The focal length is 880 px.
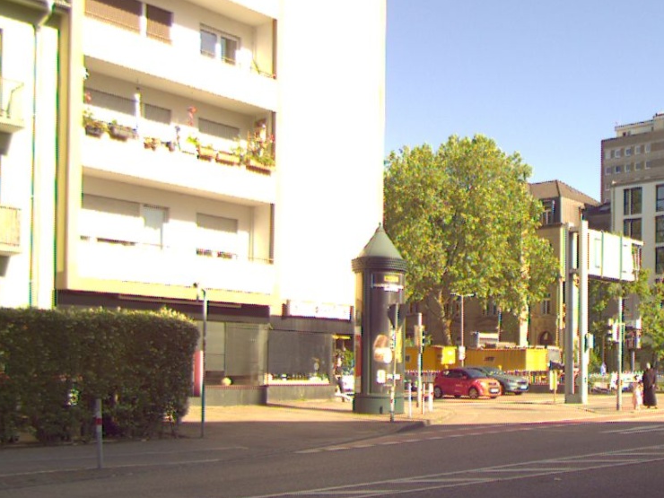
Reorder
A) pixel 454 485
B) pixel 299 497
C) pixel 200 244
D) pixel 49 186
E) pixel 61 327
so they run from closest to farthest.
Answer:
pixel 299 497 → pixel 454 485 → pixel 61 327 → pixel 49 186 → pixel 200 244

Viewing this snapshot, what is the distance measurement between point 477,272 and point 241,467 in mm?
60309

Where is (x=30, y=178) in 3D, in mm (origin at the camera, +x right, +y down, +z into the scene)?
(-7605, -1667, 24196)

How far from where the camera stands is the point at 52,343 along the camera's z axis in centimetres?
1654

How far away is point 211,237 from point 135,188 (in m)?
2.94

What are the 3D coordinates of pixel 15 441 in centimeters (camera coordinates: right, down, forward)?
(-544, 325, 1588)

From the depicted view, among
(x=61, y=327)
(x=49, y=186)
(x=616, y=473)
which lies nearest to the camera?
(x=616, y=473)

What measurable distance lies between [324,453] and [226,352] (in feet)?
51.9

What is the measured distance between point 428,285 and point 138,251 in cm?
5477

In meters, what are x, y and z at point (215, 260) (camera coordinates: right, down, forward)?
(-3.35, 0.37, 26.95)

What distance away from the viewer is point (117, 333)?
56.9ft

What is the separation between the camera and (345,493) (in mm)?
8906

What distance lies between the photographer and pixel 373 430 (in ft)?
61.7

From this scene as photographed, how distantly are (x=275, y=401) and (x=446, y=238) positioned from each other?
48553mm

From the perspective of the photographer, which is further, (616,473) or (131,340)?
(131,340)

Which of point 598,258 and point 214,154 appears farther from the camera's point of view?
point 598,258

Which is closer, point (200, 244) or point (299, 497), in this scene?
point (299, 497)

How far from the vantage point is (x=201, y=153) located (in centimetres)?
2699

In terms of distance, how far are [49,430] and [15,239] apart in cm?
816

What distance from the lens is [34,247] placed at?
2402 centimetres

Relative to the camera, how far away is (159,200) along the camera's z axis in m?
27.3

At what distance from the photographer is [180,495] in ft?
30.1

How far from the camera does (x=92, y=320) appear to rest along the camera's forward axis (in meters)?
17.1
